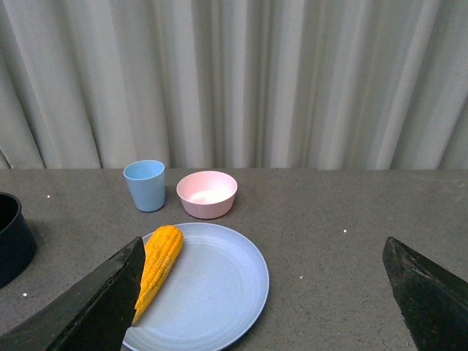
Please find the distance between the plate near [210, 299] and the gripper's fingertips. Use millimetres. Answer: 329 millimetres
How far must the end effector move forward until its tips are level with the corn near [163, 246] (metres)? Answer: 0.241 metres
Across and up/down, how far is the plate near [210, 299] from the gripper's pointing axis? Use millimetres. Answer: 41 millimetres left and 270 millimetres down
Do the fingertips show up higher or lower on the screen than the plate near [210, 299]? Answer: higher
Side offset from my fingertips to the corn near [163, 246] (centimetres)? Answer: 11.2 centimetres left
